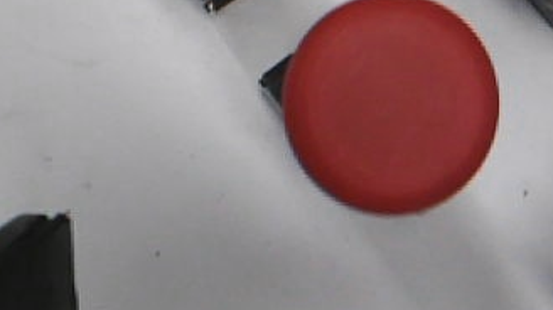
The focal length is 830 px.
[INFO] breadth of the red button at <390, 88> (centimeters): 3.8
